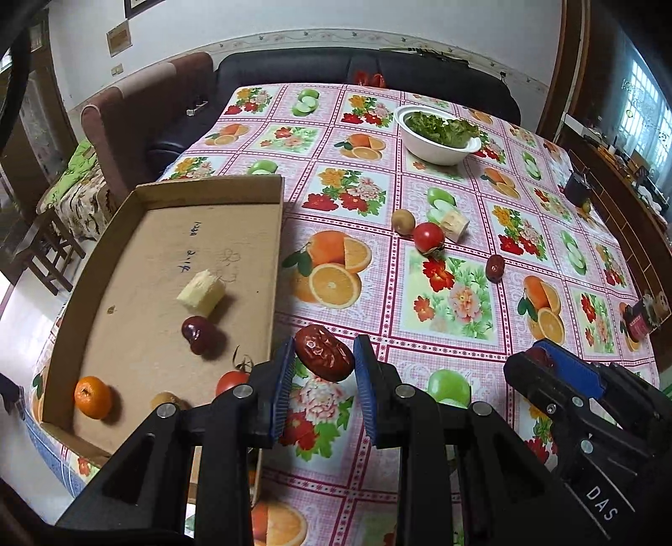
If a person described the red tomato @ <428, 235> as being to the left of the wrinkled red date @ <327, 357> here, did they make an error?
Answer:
yes
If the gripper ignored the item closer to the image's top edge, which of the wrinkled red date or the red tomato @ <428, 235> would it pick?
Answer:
the wrinkled red date
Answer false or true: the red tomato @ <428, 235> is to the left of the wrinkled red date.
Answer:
false
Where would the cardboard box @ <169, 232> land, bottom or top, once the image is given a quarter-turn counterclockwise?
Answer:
bottom
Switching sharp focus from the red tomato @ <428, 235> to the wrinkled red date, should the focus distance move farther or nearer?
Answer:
nearer
